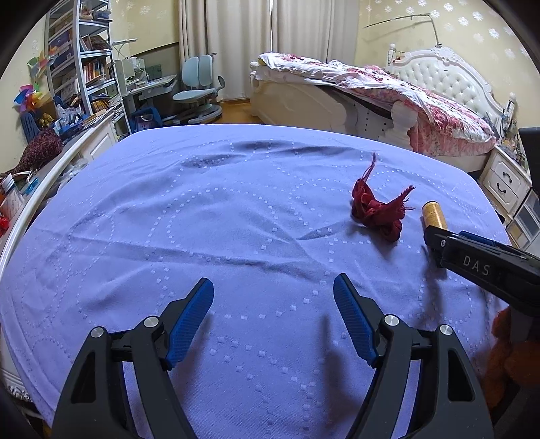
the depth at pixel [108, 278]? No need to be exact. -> That's 13 centimetres.
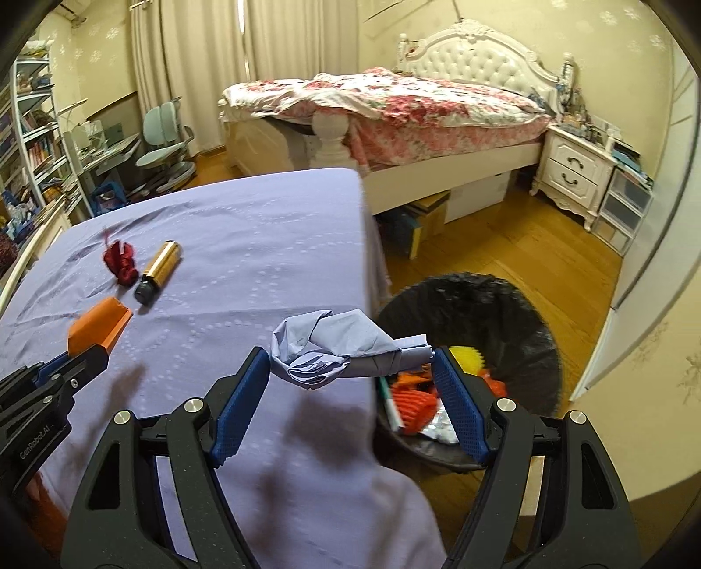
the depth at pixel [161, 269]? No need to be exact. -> That's 21 centimetres.
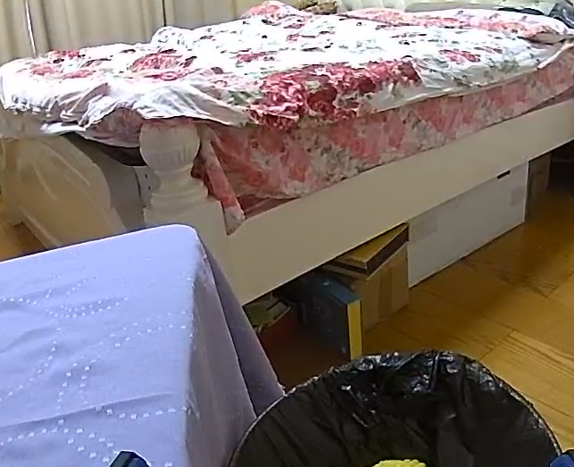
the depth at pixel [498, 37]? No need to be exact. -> That's 150 centimetres.
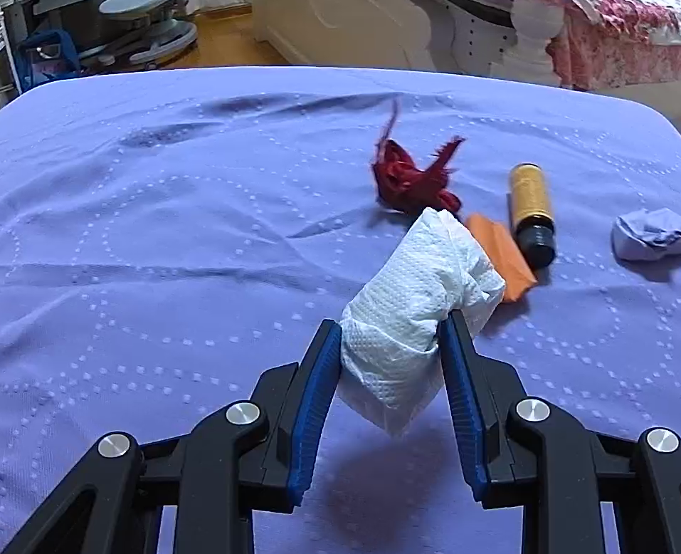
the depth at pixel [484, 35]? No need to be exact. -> That's 74 centimetres.
